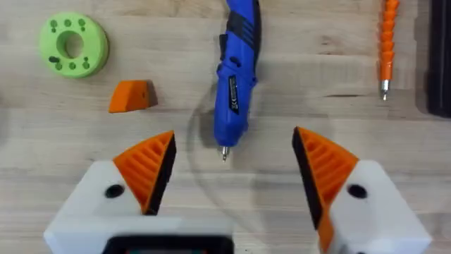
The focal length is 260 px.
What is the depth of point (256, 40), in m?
0.340
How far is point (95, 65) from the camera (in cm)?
35.6
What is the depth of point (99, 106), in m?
0.382
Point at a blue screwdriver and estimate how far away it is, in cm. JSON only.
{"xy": [240, 41], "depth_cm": 33.3}
